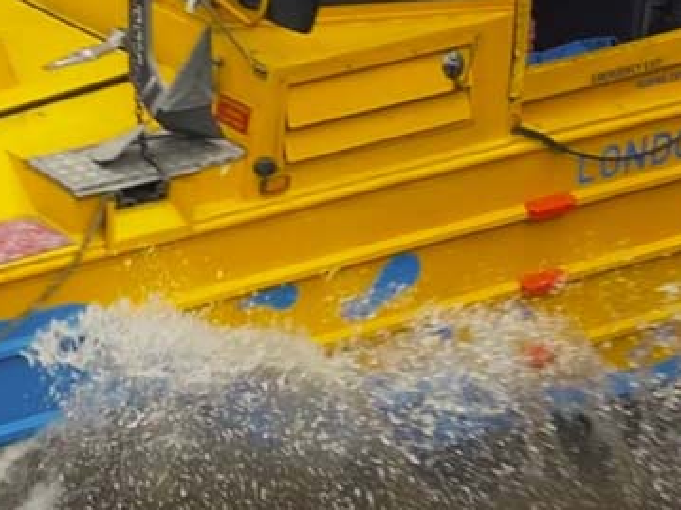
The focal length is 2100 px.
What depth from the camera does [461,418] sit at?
6197 mm

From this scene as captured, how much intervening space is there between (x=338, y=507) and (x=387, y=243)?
943 millimetres

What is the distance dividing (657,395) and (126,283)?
6.78 feet

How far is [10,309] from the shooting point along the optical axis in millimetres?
5271

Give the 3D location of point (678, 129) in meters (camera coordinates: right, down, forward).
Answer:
(1.00, -0.37, 6.35)

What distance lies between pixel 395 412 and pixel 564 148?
2.94 ft

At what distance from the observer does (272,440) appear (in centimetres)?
587

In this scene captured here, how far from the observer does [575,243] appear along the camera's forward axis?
20.5 ft

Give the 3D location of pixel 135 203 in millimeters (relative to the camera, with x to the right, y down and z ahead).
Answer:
(-535, -134, 5473)

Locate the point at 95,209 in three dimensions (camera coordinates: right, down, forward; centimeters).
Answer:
(-63, -12, 537)

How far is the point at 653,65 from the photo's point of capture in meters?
6.27

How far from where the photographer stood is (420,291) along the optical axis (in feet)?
19.6

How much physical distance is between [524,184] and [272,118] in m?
0.90

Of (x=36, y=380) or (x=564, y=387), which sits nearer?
(x=36, y=380)

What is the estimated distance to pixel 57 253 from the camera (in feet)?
17.4

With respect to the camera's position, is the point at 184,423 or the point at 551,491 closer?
the point at 184,423

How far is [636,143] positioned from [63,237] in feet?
6.02

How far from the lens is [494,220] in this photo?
19.8 feet

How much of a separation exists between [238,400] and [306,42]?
0.99 m

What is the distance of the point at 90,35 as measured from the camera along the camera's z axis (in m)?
6.06
